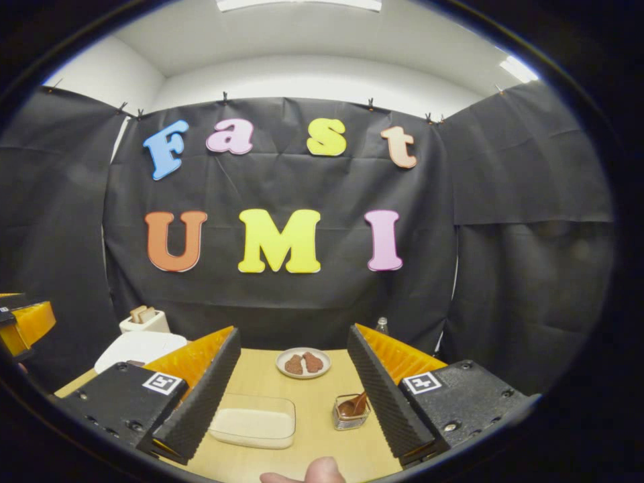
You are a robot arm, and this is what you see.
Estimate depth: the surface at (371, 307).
I'd say 98.6 centimetres.
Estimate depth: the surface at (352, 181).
I'd say 104.4 centimetres.
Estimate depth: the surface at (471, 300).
I'd say 87.7 centimetres.
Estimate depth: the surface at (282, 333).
I'd say 90.6 centimetres.
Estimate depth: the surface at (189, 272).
I'd say 83.6 centimetres.
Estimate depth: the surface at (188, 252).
I'd say 83.8 centimetres.
